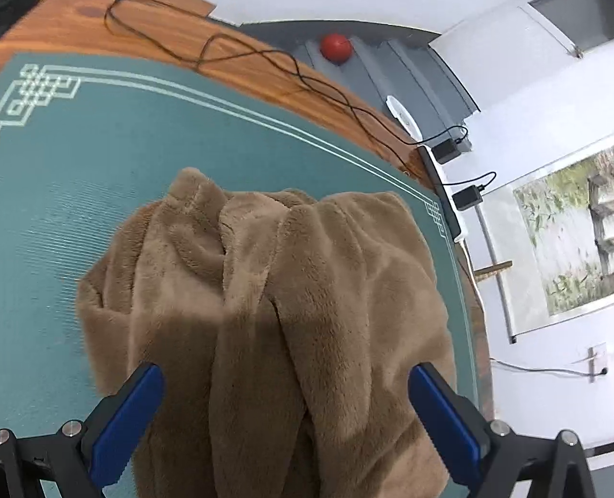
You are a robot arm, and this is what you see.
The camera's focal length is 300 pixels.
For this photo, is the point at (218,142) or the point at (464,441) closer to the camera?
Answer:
The point at (464,441)
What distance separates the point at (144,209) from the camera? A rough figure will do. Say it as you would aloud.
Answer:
Sixteen centimetres
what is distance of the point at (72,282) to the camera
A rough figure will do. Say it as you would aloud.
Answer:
Fourteen centimetres
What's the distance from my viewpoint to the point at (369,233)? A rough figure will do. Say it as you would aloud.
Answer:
Twenty-two centimetres
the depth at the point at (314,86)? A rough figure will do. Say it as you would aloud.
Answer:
Forty-five centimetres
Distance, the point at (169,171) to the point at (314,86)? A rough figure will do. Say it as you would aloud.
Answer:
Thirty-four centimetres
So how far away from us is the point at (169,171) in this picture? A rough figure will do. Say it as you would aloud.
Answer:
Twenty-two centimetres
